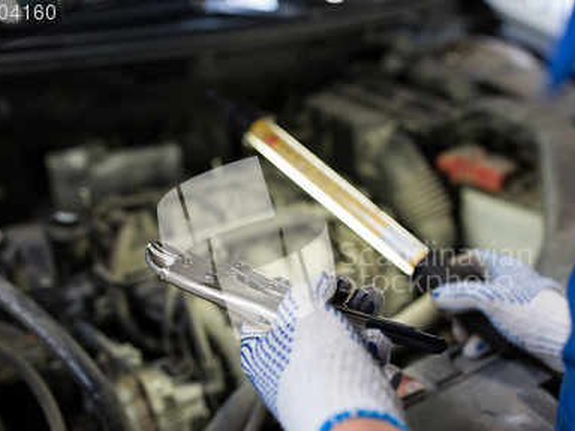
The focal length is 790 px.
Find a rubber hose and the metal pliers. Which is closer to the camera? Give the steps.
Rubber hose: at (225, 425), depth ≈ 77.4 cm
Metal pliers: at (262, 295), depth ≈ 58.5 cm
Comparison: 58.5 < 77.4
Closer to the camera: metal pliers
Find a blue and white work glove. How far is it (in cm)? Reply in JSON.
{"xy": [319, 368], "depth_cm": 51.3}
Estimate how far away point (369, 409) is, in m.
0.49
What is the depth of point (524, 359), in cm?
78.4
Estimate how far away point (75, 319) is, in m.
0.93
